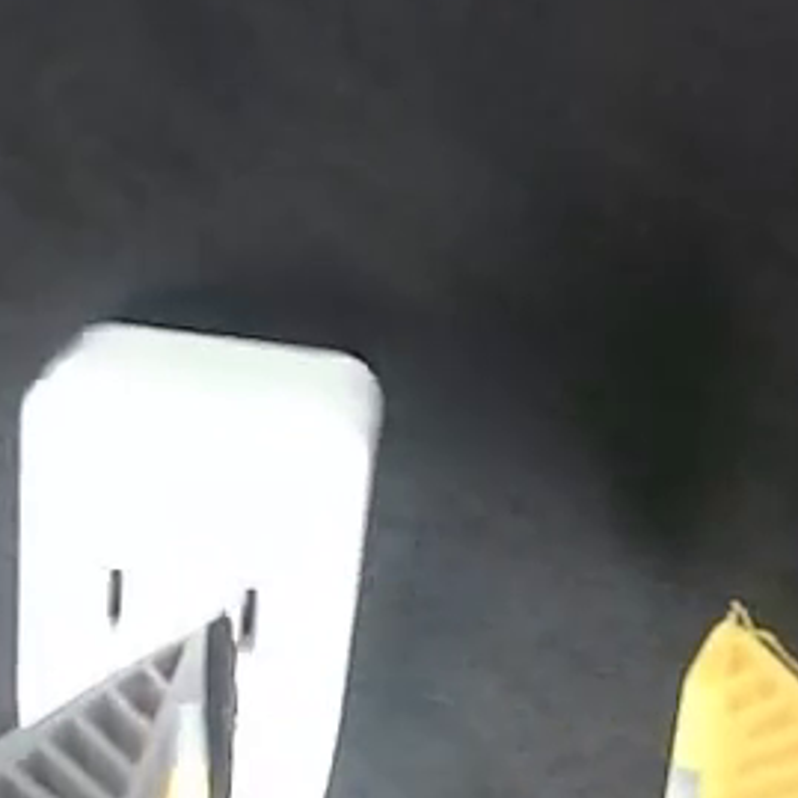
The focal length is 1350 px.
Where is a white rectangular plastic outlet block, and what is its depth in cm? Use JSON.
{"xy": [197, 467], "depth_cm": 12.4}
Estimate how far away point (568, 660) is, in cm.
14.5
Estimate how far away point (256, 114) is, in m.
0.127
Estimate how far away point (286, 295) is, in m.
0.133
